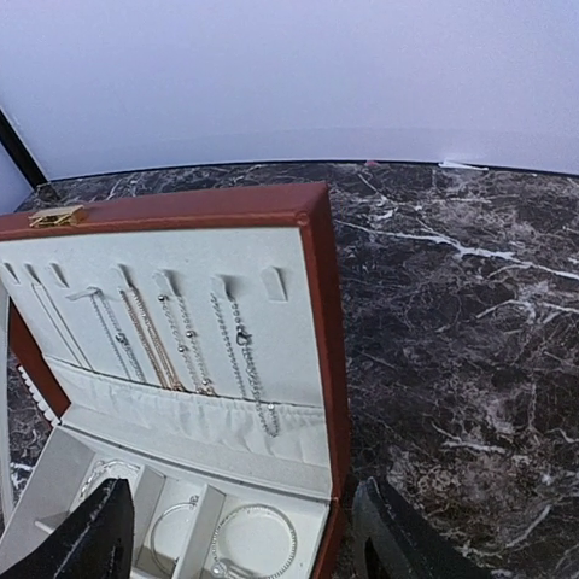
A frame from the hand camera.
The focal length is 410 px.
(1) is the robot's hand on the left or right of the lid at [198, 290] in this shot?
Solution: Right
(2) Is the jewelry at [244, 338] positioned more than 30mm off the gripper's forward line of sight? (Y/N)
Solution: N
